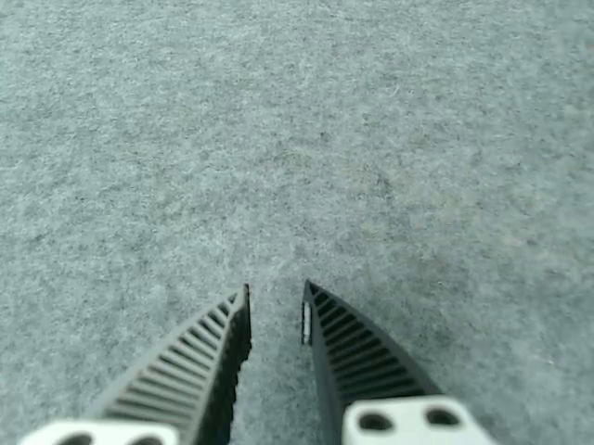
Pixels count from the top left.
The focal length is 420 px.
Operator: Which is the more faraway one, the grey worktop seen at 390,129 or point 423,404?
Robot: The grey worktop seen at 390,129
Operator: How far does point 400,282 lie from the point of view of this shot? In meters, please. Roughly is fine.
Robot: 0.21 meters
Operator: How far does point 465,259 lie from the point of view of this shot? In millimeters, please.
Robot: 216 millimeters
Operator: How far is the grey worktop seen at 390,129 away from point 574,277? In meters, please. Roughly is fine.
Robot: 0.13 meters
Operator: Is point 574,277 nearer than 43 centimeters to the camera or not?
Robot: Yes
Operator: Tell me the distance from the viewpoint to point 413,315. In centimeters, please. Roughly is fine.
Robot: 20 centimeters
